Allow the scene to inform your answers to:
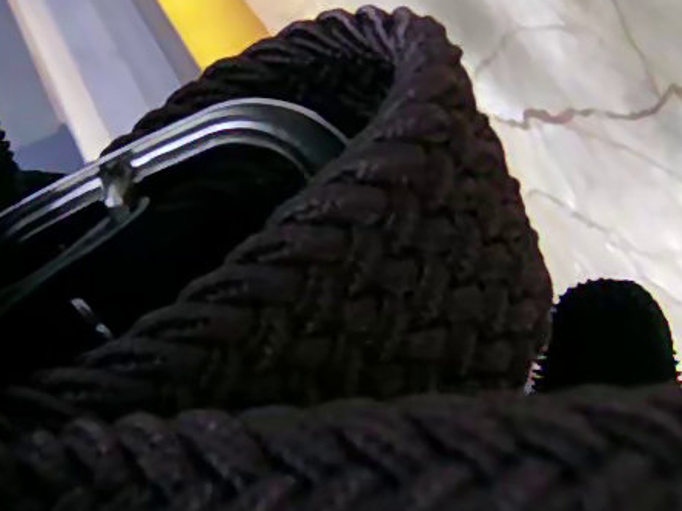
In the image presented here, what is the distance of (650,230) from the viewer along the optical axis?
0.940ft

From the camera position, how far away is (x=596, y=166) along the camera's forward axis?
0.971ft

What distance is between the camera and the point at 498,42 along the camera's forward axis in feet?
1.017

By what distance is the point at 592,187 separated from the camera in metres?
0.306

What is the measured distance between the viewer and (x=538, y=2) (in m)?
0.272

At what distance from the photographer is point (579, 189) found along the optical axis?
12.52 inches

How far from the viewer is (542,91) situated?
30.1 cm

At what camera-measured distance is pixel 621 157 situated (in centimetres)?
27.9
